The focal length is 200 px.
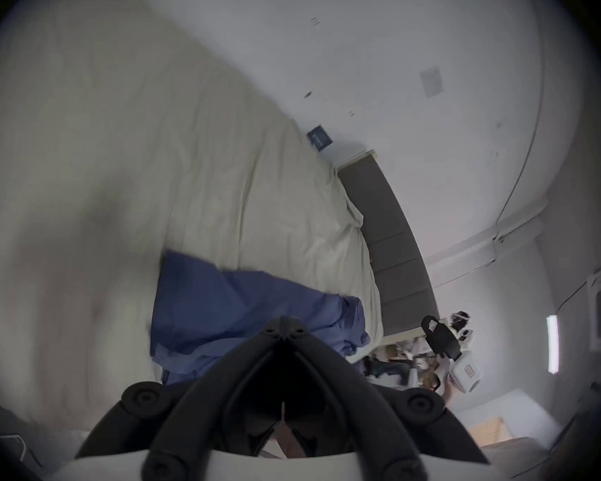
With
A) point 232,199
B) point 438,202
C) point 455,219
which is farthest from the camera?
point 455,219

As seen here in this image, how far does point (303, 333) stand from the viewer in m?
0.085

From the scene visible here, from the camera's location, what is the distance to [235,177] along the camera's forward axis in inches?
14.91

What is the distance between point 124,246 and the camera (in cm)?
16.4

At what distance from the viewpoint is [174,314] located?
192 millimetres

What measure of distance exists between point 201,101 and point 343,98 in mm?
945

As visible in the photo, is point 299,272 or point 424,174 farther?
point 424,174

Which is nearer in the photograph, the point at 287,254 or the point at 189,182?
the point at 189,182

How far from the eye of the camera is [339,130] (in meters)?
1.192

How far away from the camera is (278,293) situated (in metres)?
0.370

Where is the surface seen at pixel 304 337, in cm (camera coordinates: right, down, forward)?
(0.2, 4.2, 8.1)

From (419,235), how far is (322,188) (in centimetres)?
285.4

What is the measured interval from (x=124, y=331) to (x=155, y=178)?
202mm

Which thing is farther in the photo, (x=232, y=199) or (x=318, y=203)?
(x=318, y=203)

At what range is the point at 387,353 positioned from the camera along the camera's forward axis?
7.278 feet

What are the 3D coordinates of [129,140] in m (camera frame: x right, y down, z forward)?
(-0.243, -0.143, 0.190)

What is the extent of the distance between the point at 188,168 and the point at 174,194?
2.56 inches

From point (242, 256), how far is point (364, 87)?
1.202 meters

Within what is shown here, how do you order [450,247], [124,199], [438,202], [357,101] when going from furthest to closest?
1. [450,247]
2. [438,202]
3. [357,101]
4. [124,199]

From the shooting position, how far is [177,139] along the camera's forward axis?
272mm

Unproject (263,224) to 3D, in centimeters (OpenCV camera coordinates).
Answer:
(-7.8, -3.3, 41.4)

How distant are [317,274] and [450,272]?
19.229ft

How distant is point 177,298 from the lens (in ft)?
0.663
